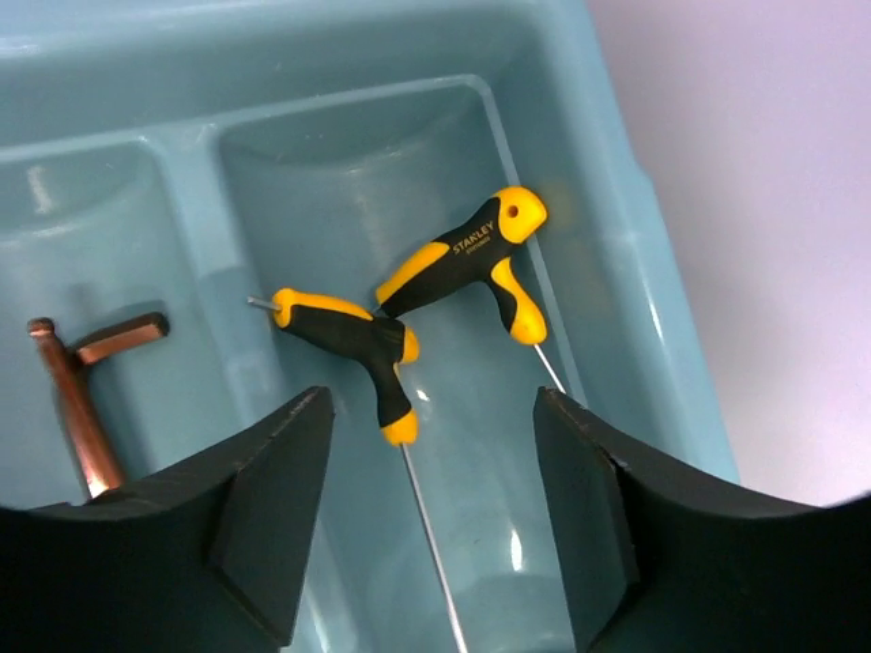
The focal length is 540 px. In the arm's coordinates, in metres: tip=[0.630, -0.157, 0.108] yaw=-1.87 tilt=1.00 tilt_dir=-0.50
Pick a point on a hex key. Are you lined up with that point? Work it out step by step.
Hex key: pixel (79, 396)
Going straight down, the gripper lands at: (390, 395)
Offset right in the image ≈ -0.111 m
Offset up in the image ≈ 0.000 m
Image right, in the arm's axes = (cos(yaw), sin(yaw)) = (cos(-1.87), sin(-1.87)) = (-0.295, -0.956)
Image up, in the arm's axes = (-sin(yaw), cos(yaw)) = (0.956, -0.295)
Move = offset right * image right + offset up * image up = -0.111 * (-0.295, -0.956) + 0.000 * (0.956, -0.295) = (0.033, 0.106) m
New position = tip + move = (0.630, -0.157) + (0.033, 0.106) = (0.663, -0.051) m
Length of the move = sqrt(0.033^2 + 0.106^2) = 0.111 m
Lined up (within 0.02 m)? 0.111 >= 0.02, so no
